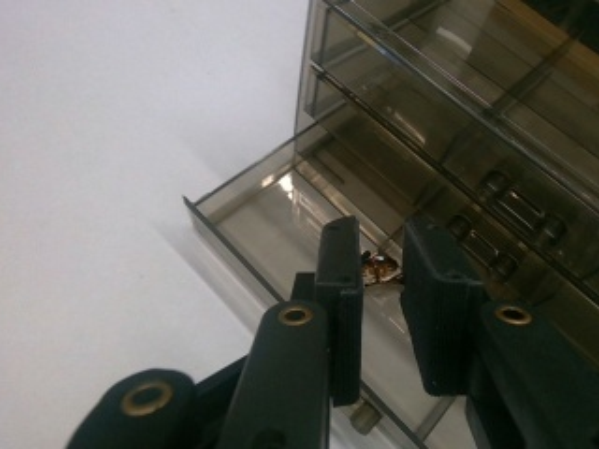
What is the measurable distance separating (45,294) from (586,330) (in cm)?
23.7

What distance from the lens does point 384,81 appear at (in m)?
0.163

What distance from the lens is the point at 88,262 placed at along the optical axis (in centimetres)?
20.6

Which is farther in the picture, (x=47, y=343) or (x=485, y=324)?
(x=47, y=343)

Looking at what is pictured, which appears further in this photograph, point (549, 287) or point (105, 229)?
point (105, 229)

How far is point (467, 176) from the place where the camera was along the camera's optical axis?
15.7 cm

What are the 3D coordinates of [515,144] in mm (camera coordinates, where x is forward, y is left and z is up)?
(133, -74, 27)

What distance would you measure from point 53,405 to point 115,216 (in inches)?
3.54

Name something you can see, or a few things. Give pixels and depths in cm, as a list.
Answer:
- open drawer (261,199): 22.9 cm

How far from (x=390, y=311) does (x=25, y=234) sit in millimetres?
184

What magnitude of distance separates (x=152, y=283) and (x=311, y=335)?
15.9 cm

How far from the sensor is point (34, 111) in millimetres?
246

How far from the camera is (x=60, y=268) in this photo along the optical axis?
20.3 centimetres

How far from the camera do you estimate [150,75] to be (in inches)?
10.57

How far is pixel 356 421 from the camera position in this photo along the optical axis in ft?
0.539

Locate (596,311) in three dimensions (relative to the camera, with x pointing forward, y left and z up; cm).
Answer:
(14.6, -11.4, -3.4)

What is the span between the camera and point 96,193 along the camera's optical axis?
224 millimetres

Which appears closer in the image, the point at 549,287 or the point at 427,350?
the point at 427,350
